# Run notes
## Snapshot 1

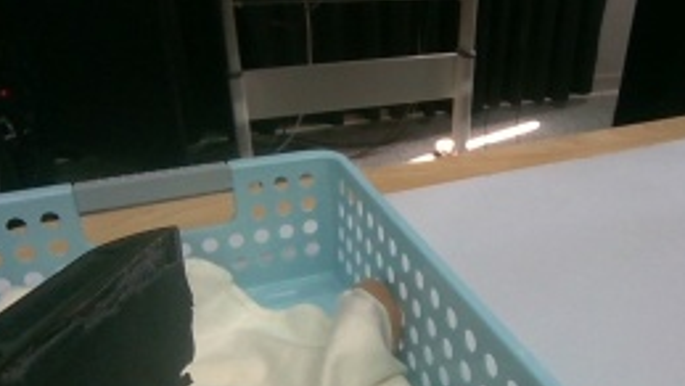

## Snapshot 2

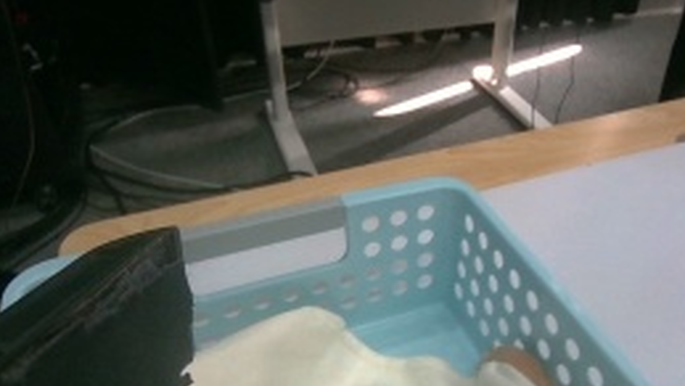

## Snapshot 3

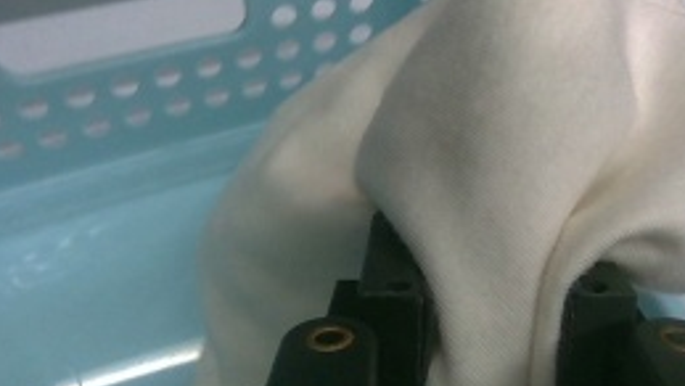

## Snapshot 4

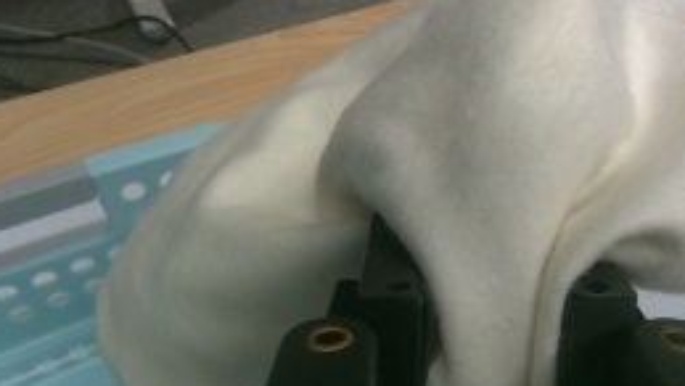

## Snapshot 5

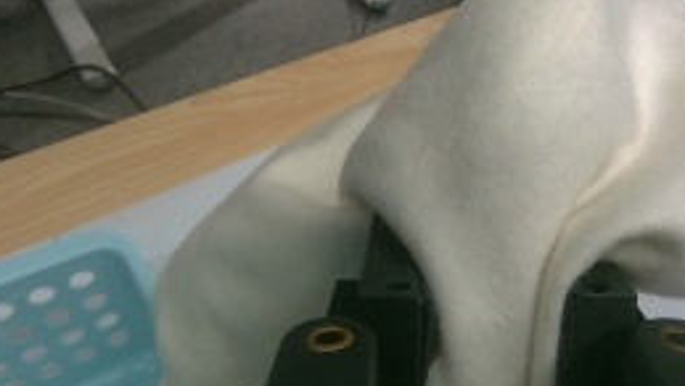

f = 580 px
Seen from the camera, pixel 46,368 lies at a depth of 0.27 meters.
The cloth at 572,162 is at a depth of 0.08 meters.
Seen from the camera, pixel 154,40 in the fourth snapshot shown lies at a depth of 1.42 meters.
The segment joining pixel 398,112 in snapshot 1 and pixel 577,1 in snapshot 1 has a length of 0.95 meters.
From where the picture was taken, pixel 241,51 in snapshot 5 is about 1.50 meters away.
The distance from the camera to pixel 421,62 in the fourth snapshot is 0.10 meters.
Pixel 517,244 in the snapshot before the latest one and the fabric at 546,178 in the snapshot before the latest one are 0.01 meters apart.
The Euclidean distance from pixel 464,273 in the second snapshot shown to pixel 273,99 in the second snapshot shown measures 1.54 meters.
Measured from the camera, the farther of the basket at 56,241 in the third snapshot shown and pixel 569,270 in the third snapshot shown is the basket at 56,241 in the third snapshot shown.
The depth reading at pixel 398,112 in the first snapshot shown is 2.49 meters.
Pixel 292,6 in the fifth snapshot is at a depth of 1.63 meters.
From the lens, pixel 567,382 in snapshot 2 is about 0.22 meters away.
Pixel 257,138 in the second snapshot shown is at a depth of 1.80 meters.
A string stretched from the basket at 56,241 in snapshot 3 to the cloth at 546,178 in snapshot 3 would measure 0.21 meters.
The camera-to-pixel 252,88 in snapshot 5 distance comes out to 0.47 meters.
